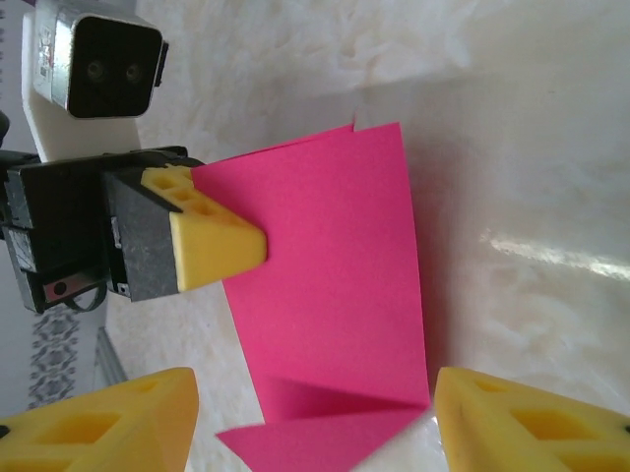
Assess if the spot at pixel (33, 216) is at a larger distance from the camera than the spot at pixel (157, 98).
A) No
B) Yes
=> A)
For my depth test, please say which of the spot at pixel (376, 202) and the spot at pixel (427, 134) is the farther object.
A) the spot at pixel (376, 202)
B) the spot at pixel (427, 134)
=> B)
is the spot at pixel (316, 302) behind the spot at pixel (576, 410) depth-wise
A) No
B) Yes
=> B)
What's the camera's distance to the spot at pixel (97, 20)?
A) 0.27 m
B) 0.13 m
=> B)
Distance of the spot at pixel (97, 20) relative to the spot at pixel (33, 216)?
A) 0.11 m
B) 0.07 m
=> B)
